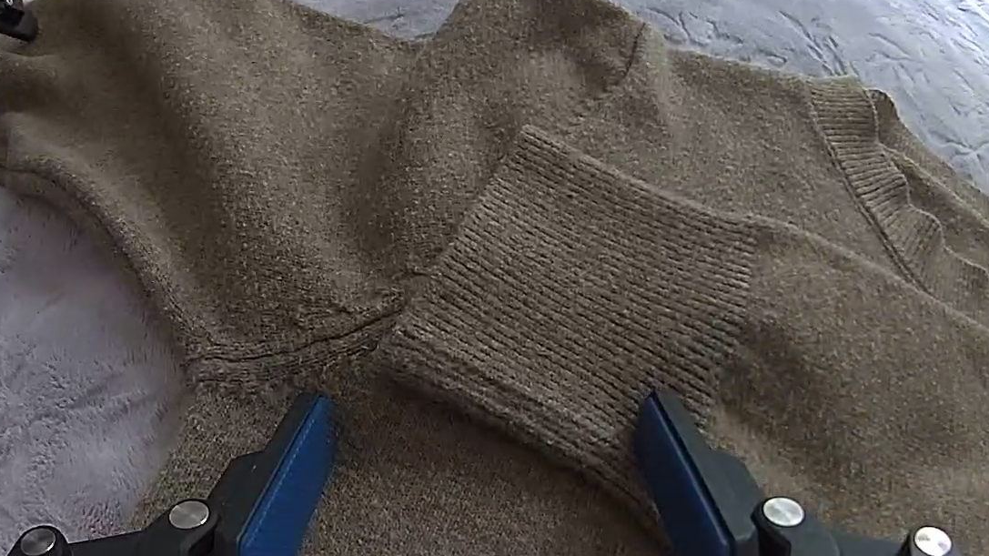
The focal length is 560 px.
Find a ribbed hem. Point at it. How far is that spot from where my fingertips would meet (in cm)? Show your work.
Where the fingertips would meet: pixel (490, 412), depth ~ 12.9 cm
Ribbed hem: pixel (580, 289), depth ~ 13.2 cm
Forward = object depth - fingertip depth = 13.2 - 12.9 = 0.3 cm
Right of the fingertips ~ 2.2 cm
Down from the fingertips ~ -2.9 cm
Straight-line distance = sqrt(forward**2 + right**2 + down**2) = sqrt(0.3**2 + 2.2**2 + (-2.9)**2) = 3.7 cm
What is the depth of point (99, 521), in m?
0.100
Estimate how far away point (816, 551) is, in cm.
6.1
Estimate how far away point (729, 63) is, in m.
0.196
